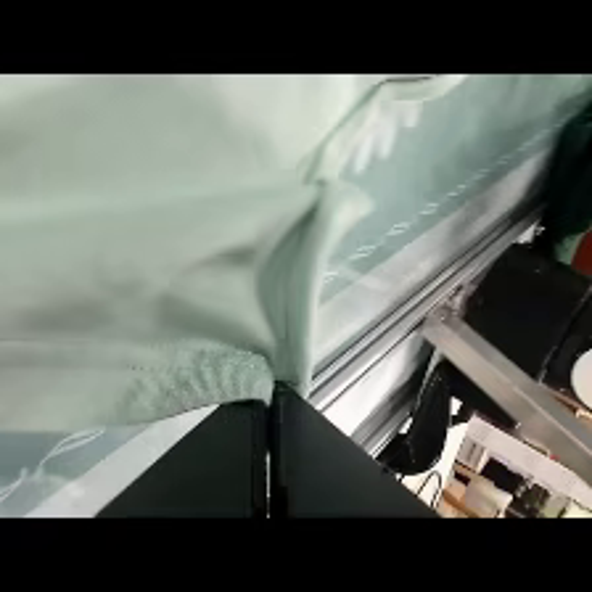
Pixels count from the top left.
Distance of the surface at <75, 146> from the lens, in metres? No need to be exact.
Approximately 0.16 metres
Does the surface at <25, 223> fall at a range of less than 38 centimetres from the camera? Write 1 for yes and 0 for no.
1
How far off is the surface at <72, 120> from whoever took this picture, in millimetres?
Approximately 160 millimetres
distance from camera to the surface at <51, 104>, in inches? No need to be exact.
Approximately 6 inches
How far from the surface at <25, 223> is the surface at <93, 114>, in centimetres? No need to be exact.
Approximately 3 centimetres
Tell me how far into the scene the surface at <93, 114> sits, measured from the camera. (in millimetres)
Approximately 164 millimetres
